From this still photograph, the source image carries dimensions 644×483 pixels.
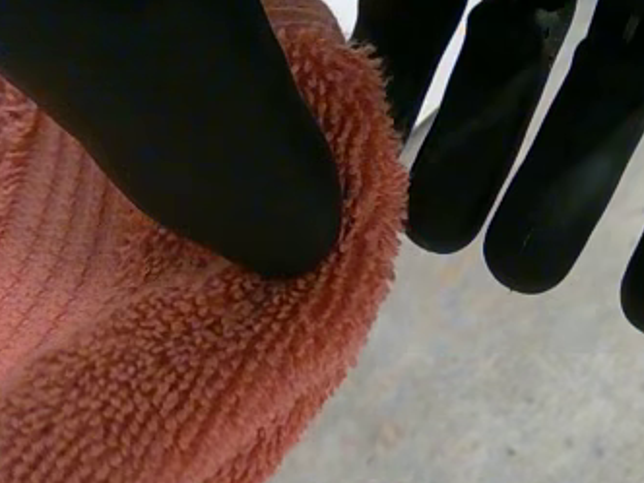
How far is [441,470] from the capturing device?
782mm

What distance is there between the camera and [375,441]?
0.839 m

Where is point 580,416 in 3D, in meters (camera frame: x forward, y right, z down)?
(0.743, 0.264, 0.178)

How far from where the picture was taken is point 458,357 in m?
0.849

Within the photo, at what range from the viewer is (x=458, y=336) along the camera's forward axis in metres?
0.866

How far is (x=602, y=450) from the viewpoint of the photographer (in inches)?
28.08

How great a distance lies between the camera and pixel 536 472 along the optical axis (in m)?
0.733

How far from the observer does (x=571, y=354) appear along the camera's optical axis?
0.788 m

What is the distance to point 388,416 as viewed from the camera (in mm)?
849

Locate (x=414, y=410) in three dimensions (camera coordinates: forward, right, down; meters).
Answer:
(0.839, 0.103, 0.189)

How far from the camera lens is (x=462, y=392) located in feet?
2.701
